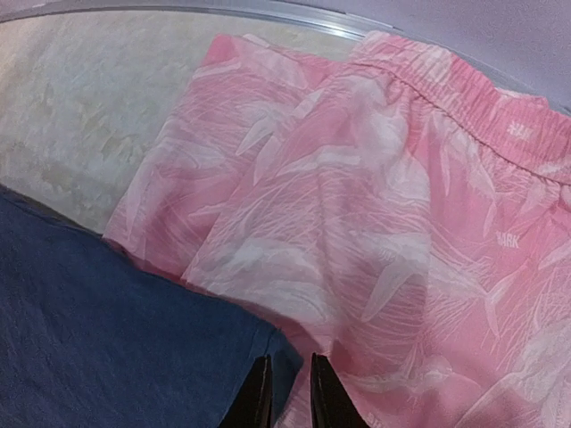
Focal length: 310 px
Prompt: How far is the point at (270, 239) from where the picture was taken in centimetres?
Response: 14.9 cm

Prompt: What distance is the point at (473, 261) from the camera at in centimetres?
Response: 13.7 cm

Prompt: 30 cm — is the point at (322, 133) closer than that to the camera?
Response: Yes

Prompt: how far away is the point at (341, 316) from the camera in this shot
Report lengths in centimetres.
Response: 12.7 cm

Prompt: Less than 9 cm between the lens and the point at (486, 300)?
Response: No

Prompt: How far from the camera would you say the point at (270, 272) is in centimetres?
Response: 14.7 cm

Prompt: What's the length of the vector from the point at (486, 300) to the point at (473, 261) in centimetres?
Response: 2.4 cm

